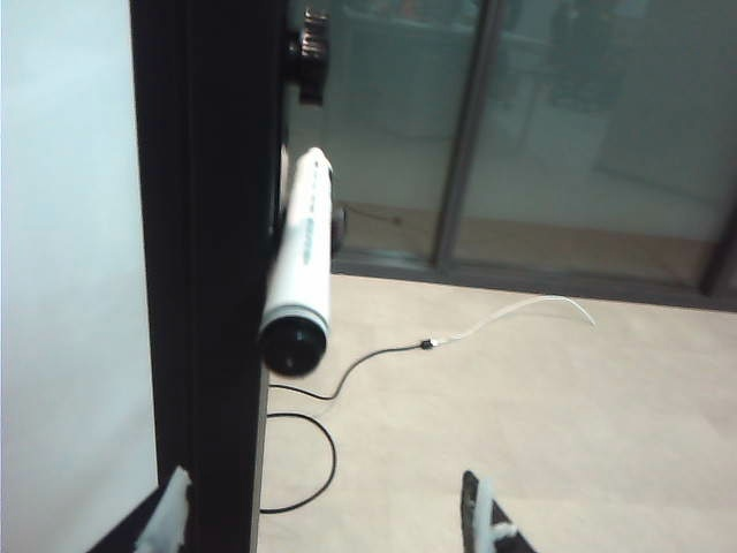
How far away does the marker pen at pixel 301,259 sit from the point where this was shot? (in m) Close to 0.133 m.
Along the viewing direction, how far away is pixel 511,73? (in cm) Looks like 145.0 cm.
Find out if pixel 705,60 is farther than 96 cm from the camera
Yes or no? Yes
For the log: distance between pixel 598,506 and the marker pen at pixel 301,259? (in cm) Estimated: 119.2 cm.
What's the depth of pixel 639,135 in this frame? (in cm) It's about 155.5 cm away.
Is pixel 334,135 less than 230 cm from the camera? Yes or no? Yes
